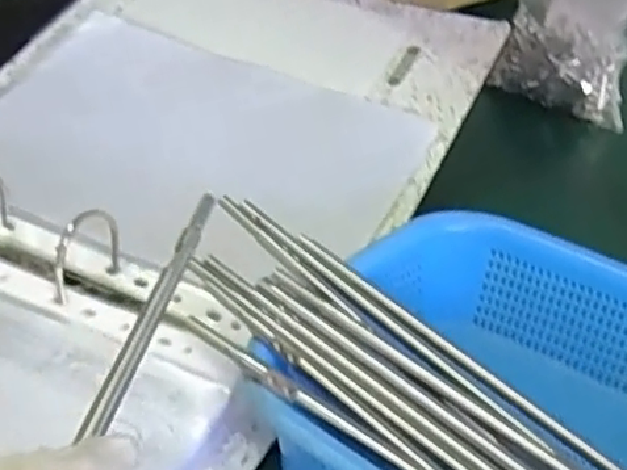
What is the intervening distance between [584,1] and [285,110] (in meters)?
0.34

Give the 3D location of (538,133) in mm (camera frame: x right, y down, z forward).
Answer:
(222, -100, 799)

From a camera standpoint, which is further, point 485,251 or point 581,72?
point 581,72

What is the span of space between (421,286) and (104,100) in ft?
0.95

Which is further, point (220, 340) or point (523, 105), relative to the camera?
point (523, 105)

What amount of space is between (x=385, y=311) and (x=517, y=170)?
45.7 centimetres

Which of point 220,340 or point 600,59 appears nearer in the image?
point 220,340

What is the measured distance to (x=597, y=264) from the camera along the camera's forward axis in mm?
449

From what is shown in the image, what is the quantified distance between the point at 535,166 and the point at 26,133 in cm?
46.4

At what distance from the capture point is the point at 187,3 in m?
0.73

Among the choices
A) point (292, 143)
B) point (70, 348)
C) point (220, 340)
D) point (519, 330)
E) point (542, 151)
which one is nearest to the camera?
point (220, 340)

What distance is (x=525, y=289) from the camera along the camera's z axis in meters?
0.47

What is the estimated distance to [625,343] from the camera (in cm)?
45.0

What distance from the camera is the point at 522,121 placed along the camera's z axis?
2.678 ft

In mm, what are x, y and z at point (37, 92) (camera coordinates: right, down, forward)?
(-203, -106, 624)

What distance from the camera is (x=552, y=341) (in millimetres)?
476

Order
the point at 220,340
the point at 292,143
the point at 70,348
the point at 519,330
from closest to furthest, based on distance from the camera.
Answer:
the point at 220,340
the point at 70,348
the point at 519,330
the point at 292,143

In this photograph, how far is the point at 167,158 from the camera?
620 millimetres

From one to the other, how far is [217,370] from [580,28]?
542mm

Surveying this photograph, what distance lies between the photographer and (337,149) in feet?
1.98

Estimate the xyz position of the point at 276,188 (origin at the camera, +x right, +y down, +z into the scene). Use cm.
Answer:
(-2.7, -3.5, 61.3)

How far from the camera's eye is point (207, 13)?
730 mm

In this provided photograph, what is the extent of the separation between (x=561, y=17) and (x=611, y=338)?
42.9 centimetres
